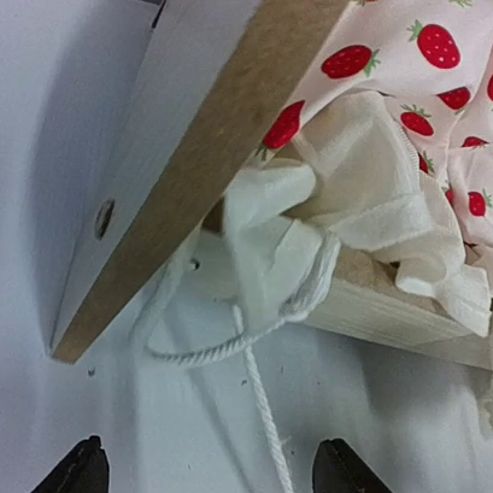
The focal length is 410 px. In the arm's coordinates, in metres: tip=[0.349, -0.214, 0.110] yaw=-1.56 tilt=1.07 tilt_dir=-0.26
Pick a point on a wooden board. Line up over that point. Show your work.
Wooden board: pixel (239, 36)
Going straight down, the gripper lands at: (115, 470)
Gap right in the image ≈ -0.030 m, after correcting for the viewing angle (in raw pixels, the point is right of the landing spot)
Gap up in the image ≈ 0.054 m
Image right, in the arm's axes = (cos(yaw), sin(yaw)) = (cos(-1.56), sin(-1.56)) = (0.011, -1.000)
Image up, in the arm's axes = (-sin(yaw), cos(yaw)) = (1.000, 0.011)
Move = gap right × image right + gap up × image up = -0.030 × (0.011, -1.000) + 0.054 × (1.000, 0.011) = (0.054, 0.031) m
Goal = tip + move = (0.349, -0.214) + (0.054, 0.031) = (0.403, -0.183) m
Distance to move = √(0.054² + 0.031²) = 0.062 m
Lined up already (within 0.02 m)? 0.062 ≥ 0.02, so no
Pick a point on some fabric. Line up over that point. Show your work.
Fabric: pixel (465, 57)
Going straight down, the gripper lands at: (115, 470)
Gap right in the image ≈ 0.058 m
Gap up in the image ≈ 0.114 m
Image right, in the arm's axes = (cos(yaw), sin(yaw)) = (cos(-1.56), sin(-1.56)) = (0.011, -1.000)
Image up, in the arm's axes = (-sin(yaw), cos(yaw)) = (1.000, 0.011)
Move = gap right × image right + gap up × image up = 0.058 × (0.011, -1.000) + 0.114 × (1.000, 0.011) = (0.115, -0.057) m
Goal = tip + move = (0.349, -0.214) + (0.115, -0.057) = (0.464, -0.271) m
Distance to move = √(0.115² + (-0.057)²) = 0.128 m
Lined up already (within 0.02 m)? 0.128 ≥ 0.02, so no
